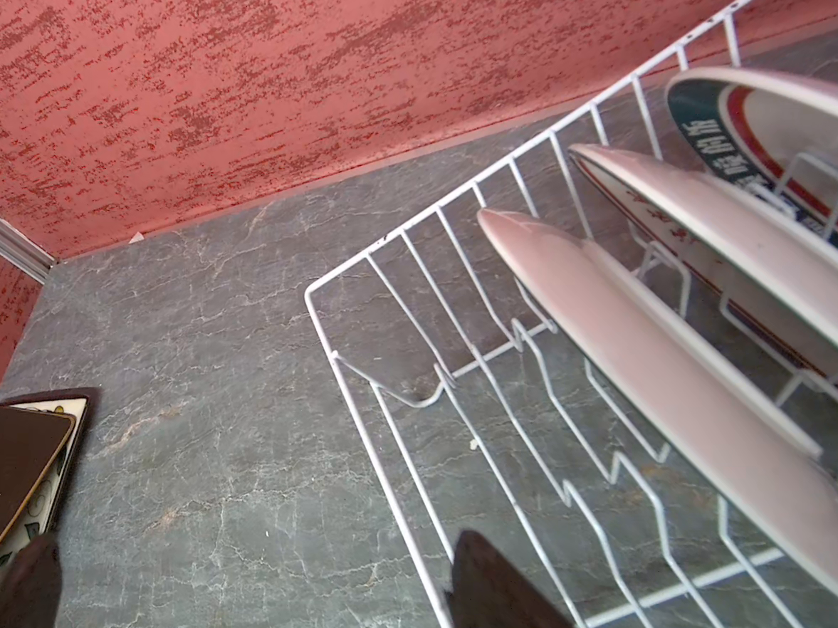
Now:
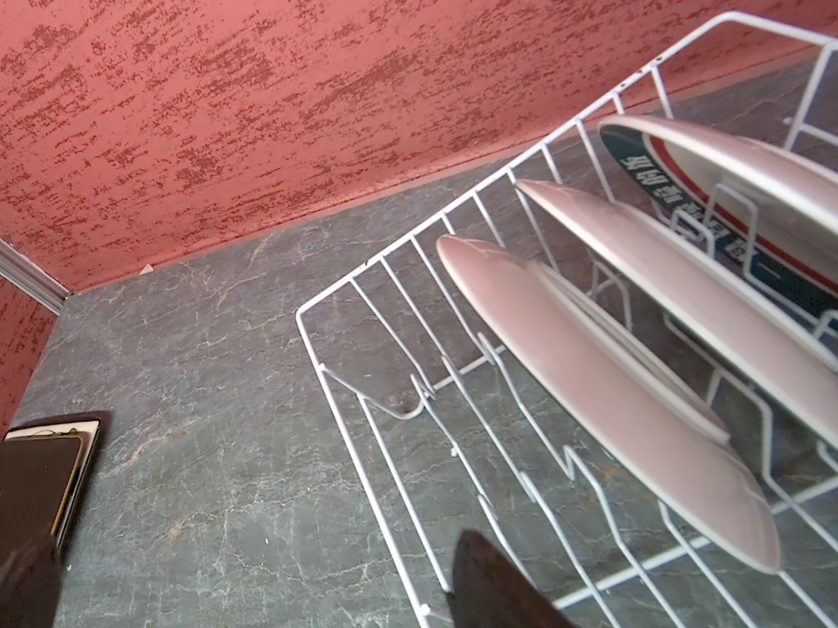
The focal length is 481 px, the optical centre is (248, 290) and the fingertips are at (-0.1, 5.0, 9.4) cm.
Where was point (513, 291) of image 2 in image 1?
[565, 267]
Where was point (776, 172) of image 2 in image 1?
out of view
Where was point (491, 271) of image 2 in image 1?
[538, 244]
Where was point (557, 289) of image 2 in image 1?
[614, 266]
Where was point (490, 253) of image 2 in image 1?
[530, 225]
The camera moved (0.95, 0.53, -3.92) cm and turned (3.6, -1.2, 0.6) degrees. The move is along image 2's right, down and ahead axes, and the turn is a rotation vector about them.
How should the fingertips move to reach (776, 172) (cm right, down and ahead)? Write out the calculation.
Match in image 1: out of view, so can't triangulate
Estimated depth ≈ 17.6 cm
Right of the camera ≈ 19.4 cm
Down from the camera ≈ -4.0 cm
From the fingertips = (right, down, depth) − fingertips = (19.4, -4.0, 17.6) − (-0.1, 5.0, 9.4) = (19.5, -9.0, 8.2) cm
Is that point where the fingertips would close? no
